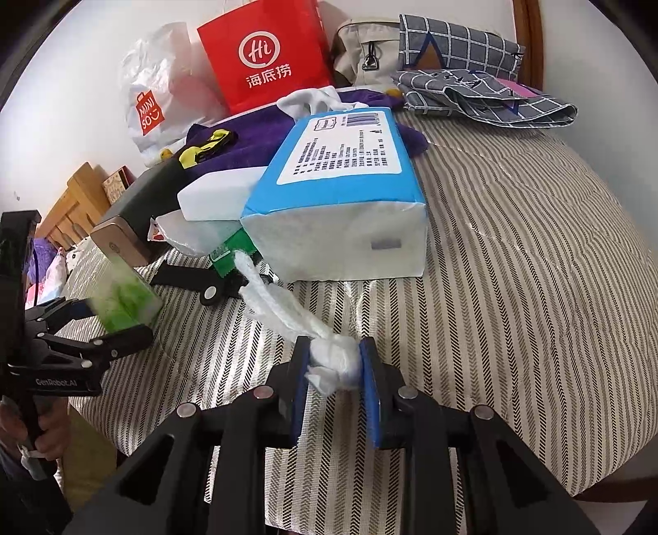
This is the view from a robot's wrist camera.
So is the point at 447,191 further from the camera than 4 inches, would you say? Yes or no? Yes.
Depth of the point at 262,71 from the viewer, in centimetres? I'd estimate 36.2 centimetres.
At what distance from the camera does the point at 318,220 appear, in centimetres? Roughly 11.4 centimetres from the viewpoint.
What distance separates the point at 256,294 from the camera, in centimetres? Depth: 14.1 centimetres.
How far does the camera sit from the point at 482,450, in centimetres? Estimated at 4.9 centimetres.
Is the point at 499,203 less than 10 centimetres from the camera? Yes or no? No.
